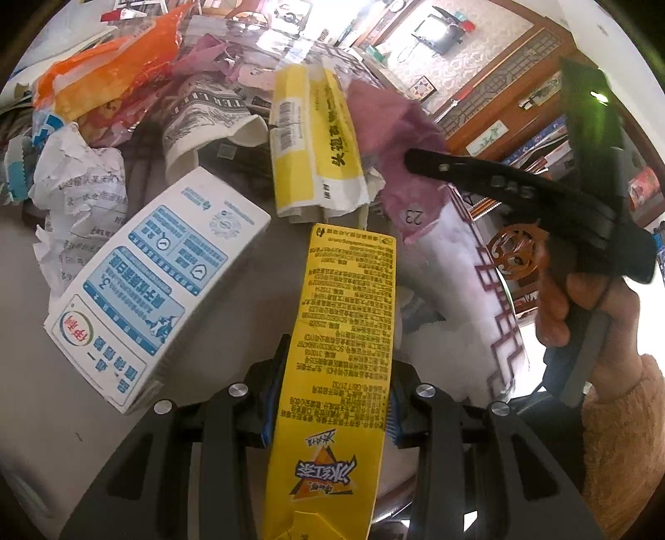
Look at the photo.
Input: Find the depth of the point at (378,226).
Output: Estimated at 22.4 cm.
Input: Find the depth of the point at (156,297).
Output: Estimated at 7.9 cm.
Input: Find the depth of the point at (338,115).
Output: Estimated at 13.7 cm.
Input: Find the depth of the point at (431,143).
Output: Estimated at 14.8 cm.
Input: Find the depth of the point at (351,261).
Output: Estimated at 10.5 cm.
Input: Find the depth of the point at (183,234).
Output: Estimated at 9.3 cm.
